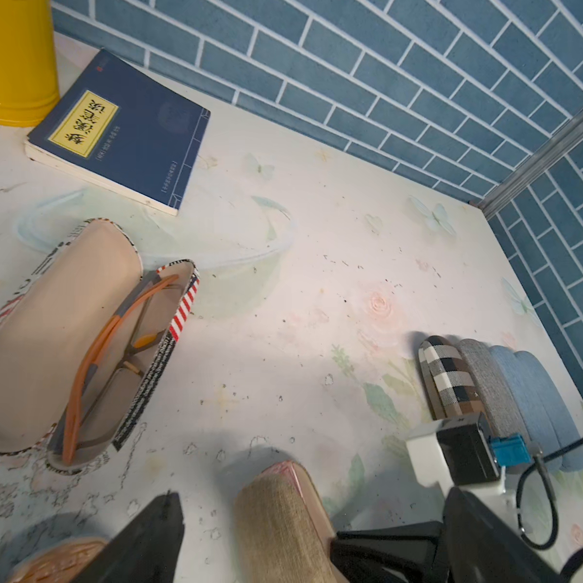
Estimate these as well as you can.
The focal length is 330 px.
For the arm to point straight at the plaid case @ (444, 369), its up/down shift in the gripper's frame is 13.7 centimeters down.
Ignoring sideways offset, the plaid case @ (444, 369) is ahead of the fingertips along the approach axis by 24.5 centimeters.
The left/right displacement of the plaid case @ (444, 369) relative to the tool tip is 15.3 centimeters right.
